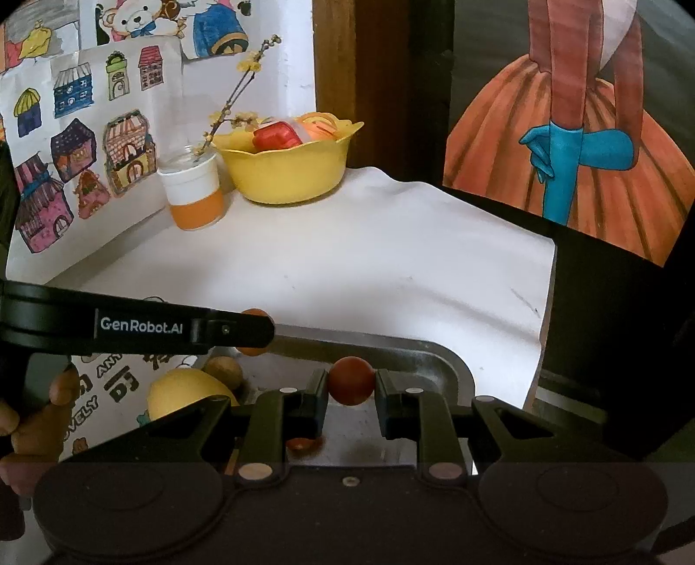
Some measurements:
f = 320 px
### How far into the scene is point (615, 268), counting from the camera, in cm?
58.0 cm.

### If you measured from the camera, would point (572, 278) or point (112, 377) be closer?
Point (112, 377).

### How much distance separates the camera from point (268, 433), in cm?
7.0 cm.

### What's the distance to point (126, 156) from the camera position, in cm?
31.5 cm.

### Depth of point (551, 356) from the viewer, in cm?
82.9 cm.

